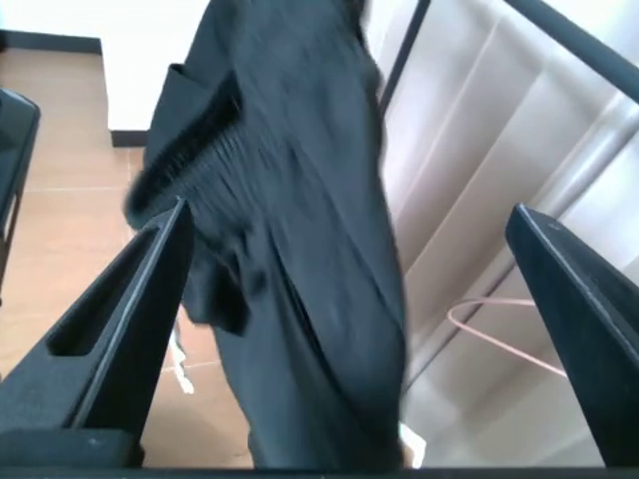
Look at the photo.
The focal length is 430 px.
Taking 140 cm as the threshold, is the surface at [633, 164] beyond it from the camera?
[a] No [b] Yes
a

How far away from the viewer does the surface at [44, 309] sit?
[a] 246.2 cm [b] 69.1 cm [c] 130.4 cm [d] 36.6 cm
c

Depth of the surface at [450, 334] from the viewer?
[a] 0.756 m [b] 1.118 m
b

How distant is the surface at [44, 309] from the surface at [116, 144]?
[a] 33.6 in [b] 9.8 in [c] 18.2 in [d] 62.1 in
a

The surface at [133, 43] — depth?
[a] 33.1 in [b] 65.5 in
b

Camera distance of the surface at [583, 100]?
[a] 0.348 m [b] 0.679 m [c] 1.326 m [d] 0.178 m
b

